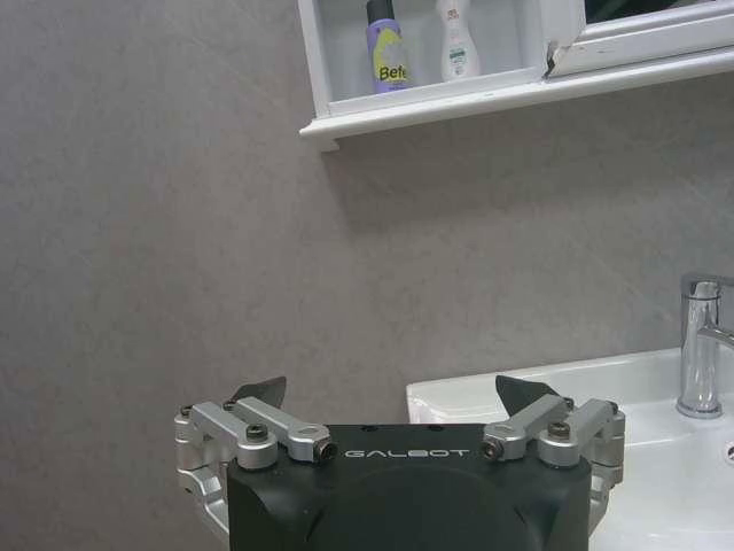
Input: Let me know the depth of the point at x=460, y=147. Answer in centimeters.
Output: I'd estimate 63.6 cm.
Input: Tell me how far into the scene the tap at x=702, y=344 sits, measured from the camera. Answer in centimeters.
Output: The camera is 57.7 cm from the tap at x=702, y=344.
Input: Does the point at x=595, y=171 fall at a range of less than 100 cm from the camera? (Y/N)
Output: Y
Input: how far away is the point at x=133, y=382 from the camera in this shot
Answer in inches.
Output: The depth is 28.5 in.
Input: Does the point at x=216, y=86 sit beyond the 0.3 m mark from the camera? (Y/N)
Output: Y
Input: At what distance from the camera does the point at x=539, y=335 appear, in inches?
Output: I'd say 26.5 in.
